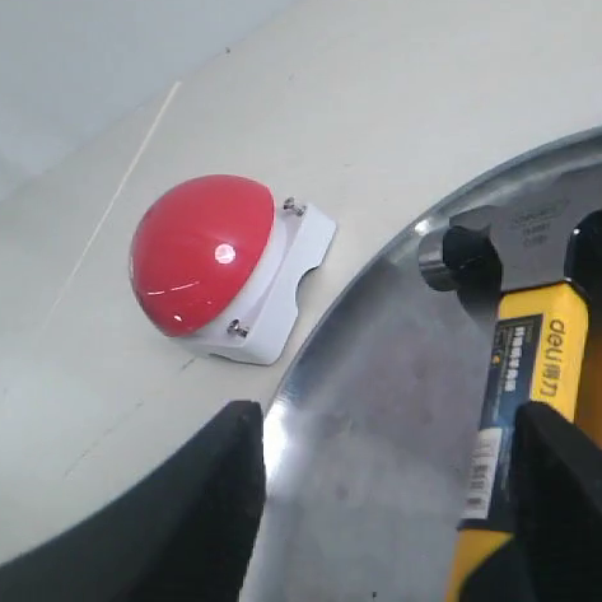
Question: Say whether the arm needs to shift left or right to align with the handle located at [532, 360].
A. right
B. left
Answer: A

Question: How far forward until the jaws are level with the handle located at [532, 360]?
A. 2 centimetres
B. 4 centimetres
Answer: B

